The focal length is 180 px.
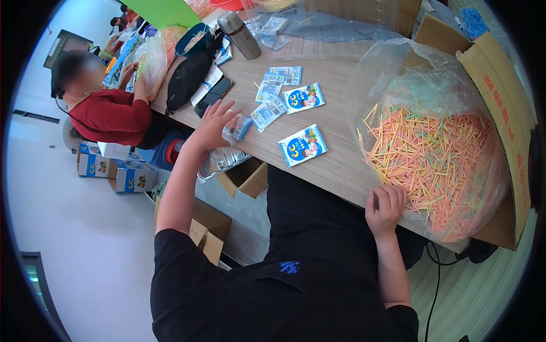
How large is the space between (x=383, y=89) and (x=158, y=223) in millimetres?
610

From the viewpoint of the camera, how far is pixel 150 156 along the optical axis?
84.7 cm

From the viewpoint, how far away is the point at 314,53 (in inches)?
16.39

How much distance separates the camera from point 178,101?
1.781 ft

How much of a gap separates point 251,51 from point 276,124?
0.28 meters

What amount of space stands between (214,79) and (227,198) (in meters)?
0.83

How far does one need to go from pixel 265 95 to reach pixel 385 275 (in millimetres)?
570

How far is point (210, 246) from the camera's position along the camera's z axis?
35.08 inches

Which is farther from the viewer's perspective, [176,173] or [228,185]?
[228,185]

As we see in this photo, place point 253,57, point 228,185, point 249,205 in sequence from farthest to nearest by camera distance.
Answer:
point 249,205, point 228,185, point 253,57

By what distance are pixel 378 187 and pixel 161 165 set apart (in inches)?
41.79

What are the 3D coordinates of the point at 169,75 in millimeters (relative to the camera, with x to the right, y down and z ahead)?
(-513, -456, 652)

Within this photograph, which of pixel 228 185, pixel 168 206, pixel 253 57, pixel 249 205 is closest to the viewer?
pixel 168 206

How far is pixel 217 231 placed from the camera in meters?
1.15

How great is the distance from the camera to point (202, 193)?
1204 mm

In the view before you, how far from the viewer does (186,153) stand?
354 mm

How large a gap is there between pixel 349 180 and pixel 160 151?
0.95 meters

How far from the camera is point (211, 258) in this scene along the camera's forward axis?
0.90m

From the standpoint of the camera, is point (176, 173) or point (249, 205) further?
point (249, 205)

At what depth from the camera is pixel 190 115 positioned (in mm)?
557

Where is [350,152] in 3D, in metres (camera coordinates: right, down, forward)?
(0.182, -0.041, 0.397)

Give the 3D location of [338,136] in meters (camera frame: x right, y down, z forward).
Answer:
(0.157, -0.080, 0.410)
